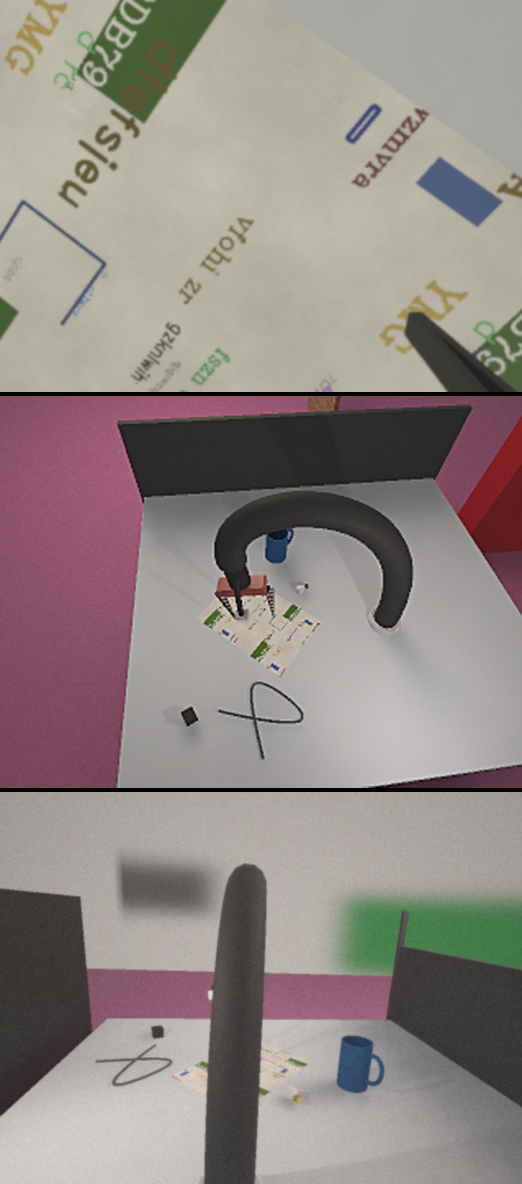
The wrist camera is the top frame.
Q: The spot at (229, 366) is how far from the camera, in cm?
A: 18.6
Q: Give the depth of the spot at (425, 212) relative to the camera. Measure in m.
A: 0.165
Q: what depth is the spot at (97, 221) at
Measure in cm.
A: 17.1
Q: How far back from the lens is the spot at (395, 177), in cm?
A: 16.2
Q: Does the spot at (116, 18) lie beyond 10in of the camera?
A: no
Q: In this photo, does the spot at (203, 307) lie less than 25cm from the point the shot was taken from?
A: yes
